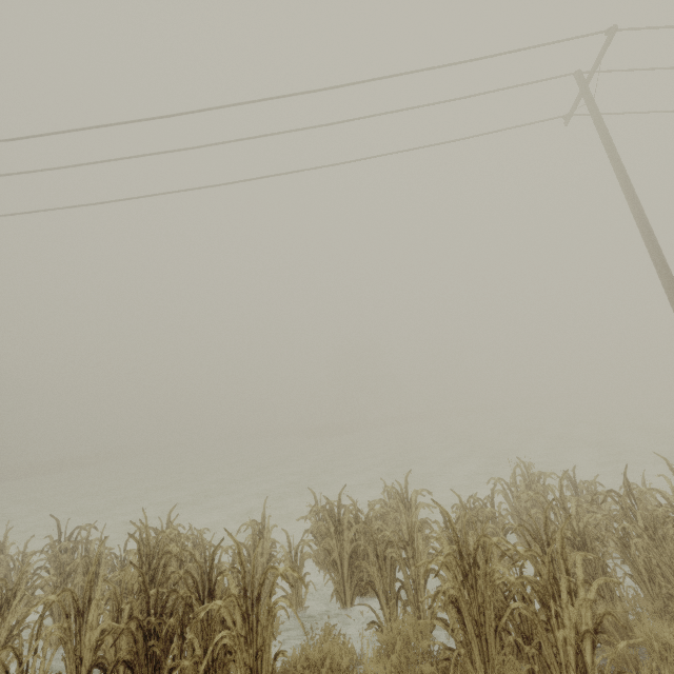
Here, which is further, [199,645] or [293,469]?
[293,469]

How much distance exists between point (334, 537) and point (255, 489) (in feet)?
51.1

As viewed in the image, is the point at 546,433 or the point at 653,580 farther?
the point at 546,433

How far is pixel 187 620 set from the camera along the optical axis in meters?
3.20

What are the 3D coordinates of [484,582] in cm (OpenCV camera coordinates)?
(143, 238, 326)

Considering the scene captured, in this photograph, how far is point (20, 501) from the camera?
2581 cm

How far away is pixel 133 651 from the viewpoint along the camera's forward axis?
3.01 metres

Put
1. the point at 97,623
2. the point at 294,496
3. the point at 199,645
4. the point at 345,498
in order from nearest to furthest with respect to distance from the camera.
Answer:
the point at 199,645, the point at 97,623, the point at 345,498, the point at 294,496

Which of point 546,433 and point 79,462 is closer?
point 546,433

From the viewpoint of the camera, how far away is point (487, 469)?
664 inches

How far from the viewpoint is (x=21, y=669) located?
9.41 feet

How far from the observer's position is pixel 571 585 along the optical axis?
10.1 feet

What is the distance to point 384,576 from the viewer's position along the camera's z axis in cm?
458

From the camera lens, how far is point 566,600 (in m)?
2.96

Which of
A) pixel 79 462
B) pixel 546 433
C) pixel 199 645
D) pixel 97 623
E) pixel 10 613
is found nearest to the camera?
pixel 199 645

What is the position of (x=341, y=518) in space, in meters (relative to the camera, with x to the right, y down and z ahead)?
(0.09, 3.28, 6.09)

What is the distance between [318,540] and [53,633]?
4917 mm

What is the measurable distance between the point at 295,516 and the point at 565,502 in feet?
32.7
